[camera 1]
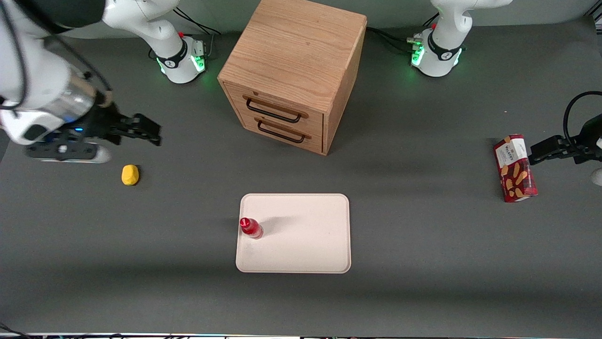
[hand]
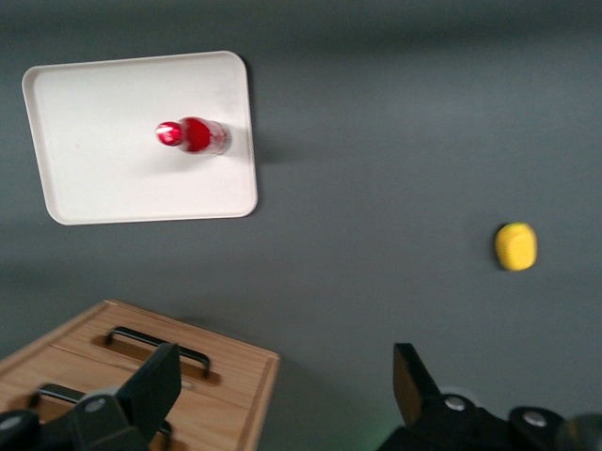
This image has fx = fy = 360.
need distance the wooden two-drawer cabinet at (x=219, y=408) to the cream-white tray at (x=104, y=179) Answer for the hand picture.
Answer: approx 42.8 centimeters
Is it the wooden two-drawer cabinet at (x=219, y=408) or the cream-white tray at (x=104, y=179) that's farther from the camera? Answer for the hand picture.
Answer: The cream-white tray is the more distant one.
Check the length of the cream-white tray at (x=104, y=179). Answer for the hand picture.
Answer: It measures roughly 38.2 centimeters.
